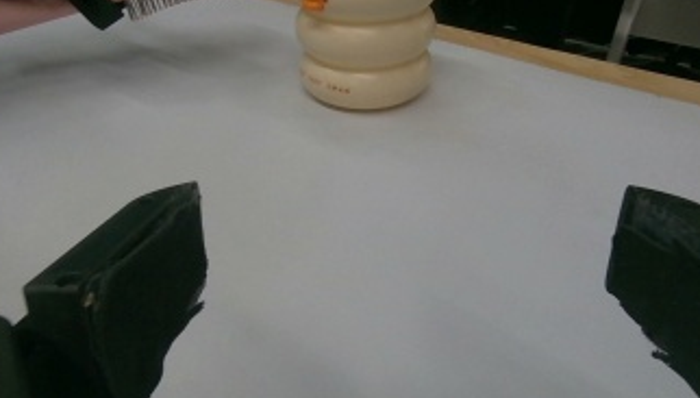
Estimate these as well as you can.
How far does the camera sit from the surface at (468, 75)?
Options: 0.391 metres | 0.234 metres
0.391 metres
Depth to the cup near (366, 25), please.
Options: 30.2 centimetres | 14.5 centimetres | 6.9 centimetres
30.2 centimetres
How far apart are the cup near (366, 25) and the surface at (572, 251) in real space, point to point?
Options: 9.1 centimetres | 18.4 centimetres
18.4 centimetres
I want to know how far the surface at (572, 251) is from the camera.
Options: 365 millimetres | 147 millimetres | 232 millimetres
232 millimetres
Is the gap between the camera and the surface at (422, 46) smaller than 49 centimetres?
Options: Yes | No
Yes
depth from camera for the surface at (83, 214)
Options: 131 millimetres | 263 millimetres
263 millimetres
